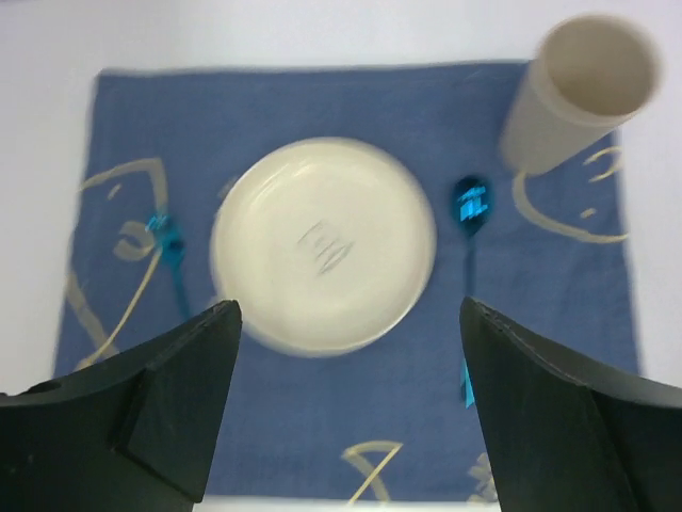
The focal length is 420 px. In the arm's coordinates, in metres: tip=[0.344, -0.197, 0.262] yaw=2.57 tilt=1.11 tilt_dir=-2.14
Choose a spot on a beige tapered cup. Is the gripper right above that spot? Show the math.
Beige tapered cup: at (581, 91)
Going straight down, the gripper lands at: (354, 339)
Gap right in the image ≈ 0.195 m
Gap up in the image ≈ 0.204 m
Image right, in the arm's axes = (cos(yaw), sin(yaw)) = (cos(2.57), sin(2.57)) = (-0.841, 0.541)
Image up, in the arm's axes = (-sin(yaw), cos(yaw)) = (-0.541, -0.841)
Move = gap right × image right + gap up × image up = 0.195 × (-0.841, 0.541) + 0.204 × (-0.541, -0.841) = (-0.274, -0.066) m
Goal = tip + move = (0.344, -0.197) + (-0.274, -0.066) = (0.070, -0.263) m
Length of the move = √((-0.274)² + (-0.066)²) = 0.282 m
Lined up (within 0.02 m)? 0.282 ≥ 0.02, so no
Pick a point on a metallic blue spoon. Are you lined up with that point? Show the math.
Metallic blue spoon: at (470, 213)
Going straight down, the gripper lands at: (354, 339)
Gap right in the image ≈ 0.109 m
Gap up in the image ≈ 0.114 m
Image right, in the arm's axes = (cos(yaw), sin(yaw)) = (cos(2.57), sin(2.57)) = (-0.841, 0.541)
Image up, in the arm's axes = (-sin(yaw), cos(yaw)) = (-0.541, -0.841)
Move = gap right × image right + gap up × image up = 0.109 × (-0.841, 0.541) + 0.114 × (-0.541, -0.841) = (-0.153, -0.037) m
Goal = tip + move = (0.344, -0.197) + (-0.153, -0.037) = (0.191, -0.234) m
Length of the move = √((-0.153)² + (-0.037)²) = 0.157 m
Lined up (within 0.02 m)? 0.157 ≥ 0.02, so no
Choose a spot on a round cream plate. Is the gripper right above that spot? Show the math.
Round cream plate: at (323, 243)
Going straight down, the gripper lands at: (354, 339)
Gap right in the image ≈ -0.029 m
Gap up in the image ≈ 0.091 m
Image right, in the arm's axes = (cos(yaw), sin(yaw)) = (cos(2.57), sin(2.57)) = (-0.841, 0.541)
Image up, in the arm's axes = (-sin(yaw), cos(yaw)) = (-0.541, -0.841)
Move = gap right × image right + gap up × image up = -0.029 × (-0.841, 0.541) + 0.091 × (-0.541, -0.841) = (-0.025, -0.092) m
Goal = tip + move = (0.344, -0.197) + (-0.025, -0.092) = (0.319, -0.289) m
Length of the move = √((-0.025)² + (-0.092)²) = 0.095 m
Lined up (within 0.02 m)? 0.095 ≥ 0.02, so no
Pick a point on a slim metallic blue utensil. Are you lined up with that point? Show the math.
Slim metallic blue utensil: at (171, 256)
Going straight down, the gripper lands at: (354, 339)
Gap right in the image ≈ -0.177 m
Gap up in the image ≈ 0.080 m
Image right, in the arm's axes = (cos(yaw), sin(yaw)) = (cos(2.57), sin(2.57)) = (-0.841, 0.541)
Image up, in the arm's axes = (-sin(yaw), cos(yaw)) = (-0.541, -0.841)
Move = gap right × image right + gap up × image up = -0.177 × (-0.841, 0.541) + 0.080 × (-0.541, -0.841) = (0.106, -0.163) m
Goal = tip + move = (0.344, -0.197) + (0.106, -0.163) = (0.450, -0.360) m
Length of the move = √(0.106² + (-0.163)²) = 0.194 m
Lined up (within 0.02 m)? 0.194 ≥ 0.02, so no
